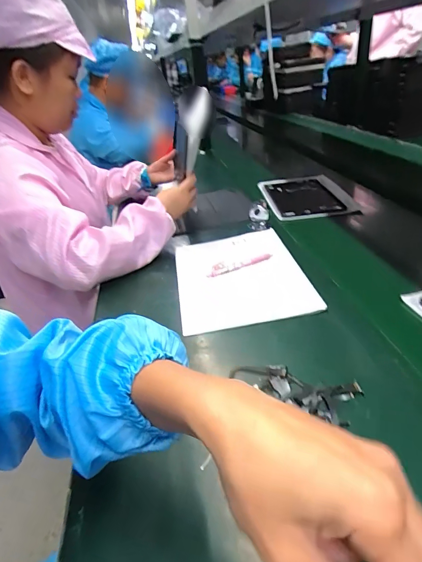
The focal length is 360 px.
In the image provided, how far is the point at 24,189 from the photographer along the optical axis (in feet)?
2.089

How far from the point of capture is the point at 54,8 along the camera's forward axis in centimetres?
68.1

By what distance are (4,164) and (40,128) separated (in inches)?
7.20

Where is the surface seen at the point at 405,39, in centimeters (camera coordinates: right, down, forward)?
(119.8, -148.6, 219.5)

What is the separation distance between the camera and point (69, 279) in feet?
2.087

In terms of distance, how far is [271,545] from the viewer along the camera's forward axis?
151mm

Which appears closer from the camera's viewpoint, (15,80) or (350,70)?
(15,80)

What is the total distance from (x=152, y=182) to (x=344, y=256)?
65.2cm

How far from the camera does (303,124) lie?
2.498 metres

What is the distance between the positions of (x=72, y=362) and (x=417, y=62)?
5.933 feet

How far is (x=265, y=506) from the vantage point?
154 millimetres

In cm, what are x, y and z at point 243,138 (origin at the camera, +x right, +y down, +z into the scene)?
(24.3, -105.5, 263.7)

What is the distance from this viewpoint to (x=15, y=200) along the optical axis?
2.088ft

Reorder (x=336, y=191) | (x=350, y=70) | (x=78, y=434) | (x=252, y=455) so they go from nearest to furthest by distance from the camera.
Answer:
(x=252, y=455) < (x=78, y=434) < (x=336, y=191) < (x=350, y=70)

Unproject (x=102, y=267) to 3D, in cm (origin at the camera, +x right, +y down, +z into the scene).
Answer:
(-19.3, -2.4, 63.5)

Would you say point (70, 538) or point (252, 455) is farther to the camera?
point (70, 538)

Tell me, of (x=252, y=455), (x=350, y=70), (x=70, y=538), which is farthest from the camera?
(x=350, y=70)

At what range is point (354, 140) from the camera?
169.9 cm

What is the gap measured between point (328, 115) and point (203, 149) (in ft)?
3.670

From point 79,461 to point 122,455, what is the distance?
1.25 inches

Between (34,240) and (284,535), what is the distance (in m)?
0.618

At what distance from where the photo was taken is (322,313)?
1.695ft

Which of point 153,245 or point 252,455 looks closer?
point 252,455
